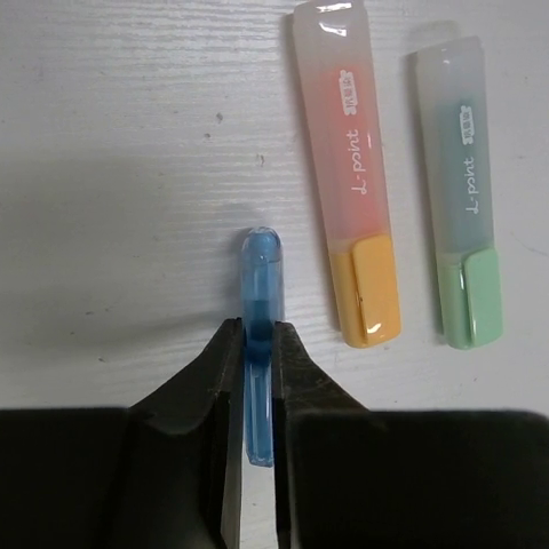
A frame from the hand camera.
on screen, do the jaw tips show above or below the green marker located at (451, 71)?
Below.

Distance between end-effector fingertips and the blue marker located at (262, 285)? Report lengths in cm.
1.5 cm.

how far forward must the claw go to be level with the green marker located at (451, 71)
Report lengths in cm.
6.4 cm.

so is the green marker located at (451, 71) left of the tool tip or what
No.

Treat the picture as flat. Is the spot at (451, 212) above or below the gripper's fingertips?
Above.

